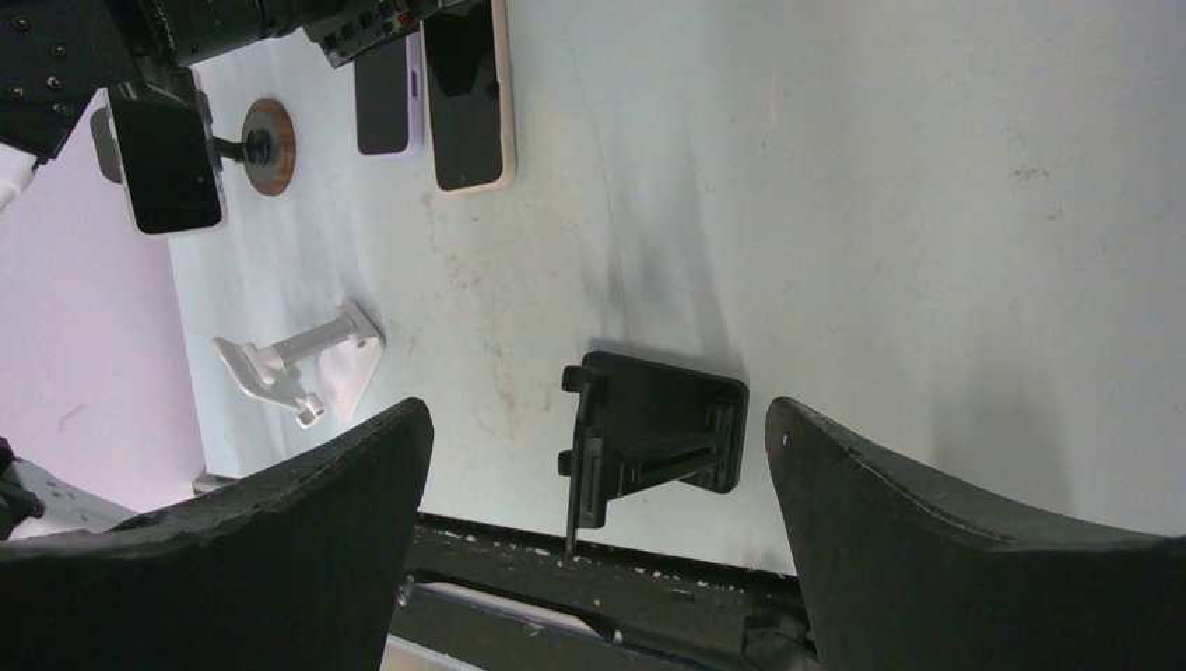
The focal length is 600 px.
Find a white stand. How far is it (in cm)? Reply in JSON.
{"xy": [347, 341], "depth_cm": 54.8}
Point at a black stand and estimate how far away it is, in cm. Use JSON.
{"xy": [660, 413], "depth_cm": 36.7}
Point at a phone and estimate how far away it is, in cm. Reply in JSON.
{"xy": [467, 56], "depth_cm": 42.2}
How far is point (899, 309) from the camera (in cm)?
30.0
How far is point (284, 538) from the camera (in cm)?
8.1
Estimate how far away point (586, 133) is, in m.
0.39
